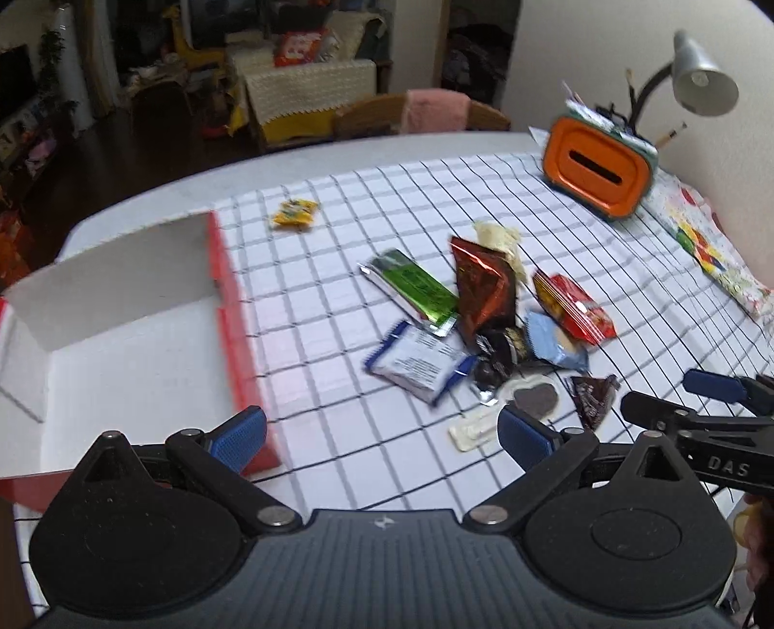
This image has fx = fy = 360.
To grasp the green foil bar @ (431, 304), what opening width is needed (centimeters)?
4.7 cm.

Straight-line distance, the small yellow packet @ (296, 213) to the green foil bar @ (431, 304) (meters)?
0.210 m.

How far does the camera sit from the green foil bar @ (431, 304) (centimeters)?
35.3 cm.

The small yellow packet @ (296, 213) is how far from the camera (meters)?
0.430 m.

